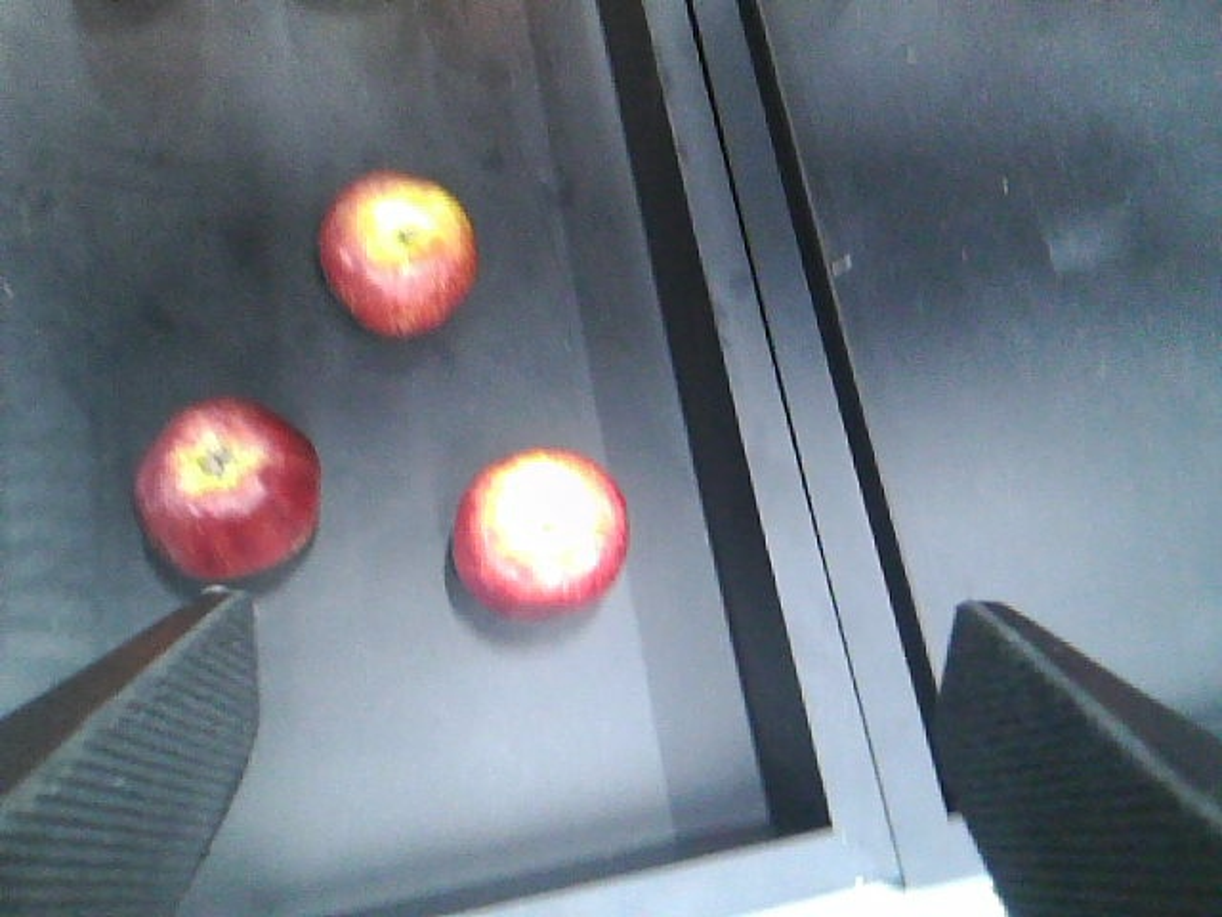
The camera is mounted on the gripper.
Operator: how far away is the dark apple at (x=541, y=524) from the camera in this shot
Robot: 40 centimeters
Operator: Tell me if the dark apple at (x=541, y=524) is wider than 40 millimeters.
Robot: yep
